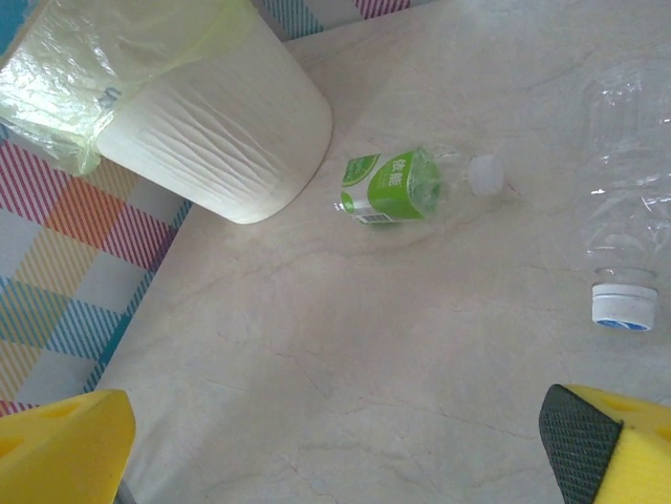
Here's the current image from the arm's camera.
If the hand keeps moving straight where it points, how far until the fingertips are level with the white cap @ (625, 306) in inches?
5.1 in
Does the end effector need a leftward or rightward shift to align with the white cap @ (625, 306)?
right
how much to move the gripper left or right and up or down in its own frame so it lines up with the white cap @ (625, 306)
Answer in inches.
right by 6.6 in, then down by 2.3 in
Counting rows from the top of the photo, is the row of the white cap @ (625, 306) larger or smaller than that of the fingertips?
smaller
